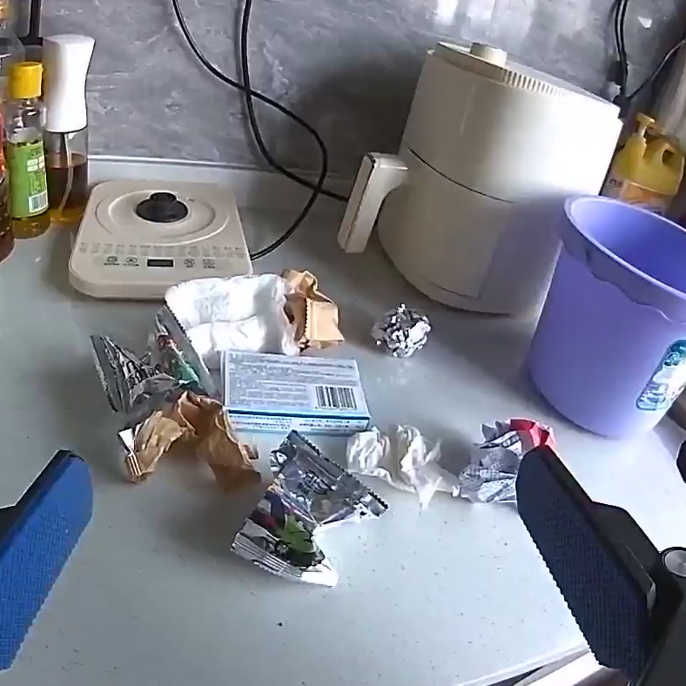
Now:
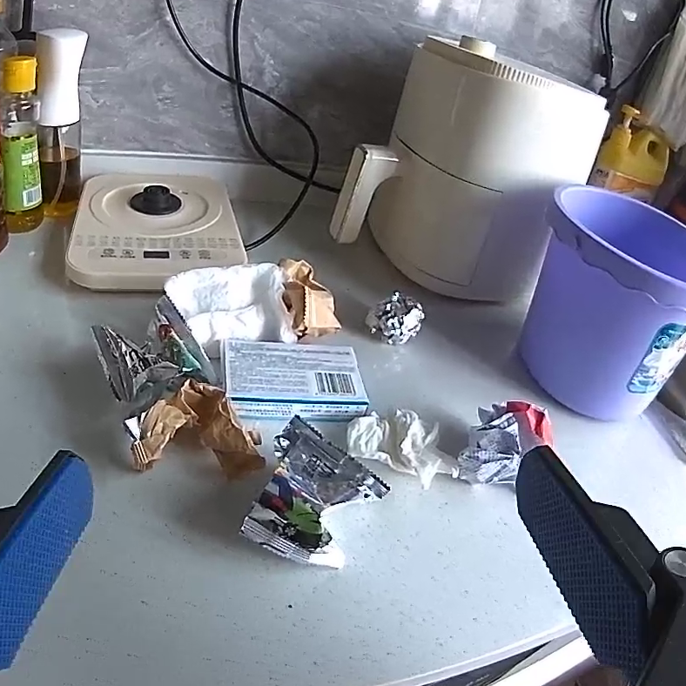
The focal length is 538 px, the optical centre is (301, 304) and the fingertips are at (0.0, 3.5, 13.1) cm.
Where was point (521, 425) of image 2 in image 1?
[524, 443]
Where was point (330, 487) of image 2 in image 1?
[325, 504]
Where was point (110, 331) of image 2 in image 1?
[109, 341]
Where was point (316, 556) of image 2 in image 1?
[308, 574]
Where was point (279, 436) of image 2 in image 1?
[275, 451]
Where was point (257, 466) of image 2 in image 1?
[252, 480]
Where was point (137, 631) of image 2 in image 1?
[126, 644]
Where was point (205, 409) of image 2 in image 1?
[202, 422]
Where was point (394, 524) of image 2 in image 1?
[391, 543]
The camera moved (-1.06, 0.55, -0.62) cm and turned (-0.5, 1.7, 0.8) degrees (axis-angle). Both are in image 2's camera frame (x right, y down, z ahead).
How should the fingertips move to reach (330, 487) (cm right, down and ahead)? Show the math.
In image 1: (325, 504)
Lens distortion: small
Corrected for the turn = (325, 504) rotated by (0.5, -1.7, -0.8) degrees = (312, 498)
Parallax in x = 312 - 330 = -18 px
Pixels from centre = 312 - 301 = 11 px
Depth = (focal length × move right - pixels from centre × move ahead) / parallax = (538 × (-1.06) - 11 × (-0.62)) / (-18) = (-570.28 - (-6.82)) / (-18) = -563.46 / (-18) = 31.3 cm
Right of the camera ≈ 1.8 cm
Down from the camera ≈ 11.1 cm
Offset = (right, down, depth) - fingertips = (1.8, 11.1, 31.3) - (0.0, 3.5, 13.1) = (1.8, 7.6, 18.2) cm
Would the fingertips close on that exact spot? no
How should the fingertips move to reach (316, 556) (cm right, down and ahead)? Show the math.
In image 1: (308, 574)
Lens distortion: significant, but it mostly cancels in the depth
Corrected for the turn = (308, 574) rotated by (0.5, -1.7, -0.8) degrees = (296, 568)
Parallax in x = 296 - 316 = -20 px
Pixels from centre = 296 - 301 = -5 px
Depth = (focal length × move right - pixels from centre × move ahead) / parallax = (538 × (-1.06) - (-5) × (-0.62)) / (-20) = (-570.28 - 3.1) / (-20) = -573.38 / (-20) = 28.7 cm
Right of the camera ≈ 0.9 cm
Down from the camera ≈ 14.6 cm
Offset = (right, down, depth) - fingertips = (0.9, 14.6, 28.7) - (0.0, 3.5, 13.1) = (0.9, 11.1, 15.6) cm
Would the fingertips close on that exact spot? no
